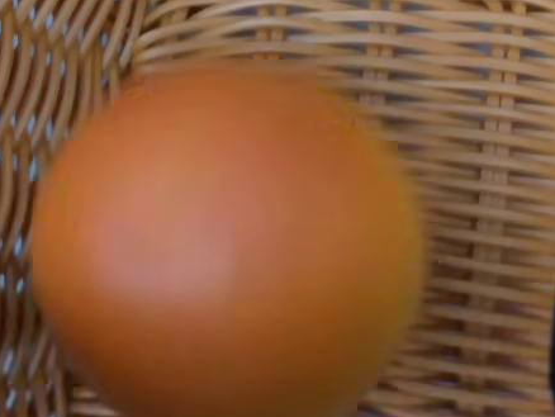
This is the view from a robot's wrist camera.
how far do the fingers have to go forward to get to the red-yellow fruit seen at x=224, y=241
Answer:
Approximately 0.7cm.
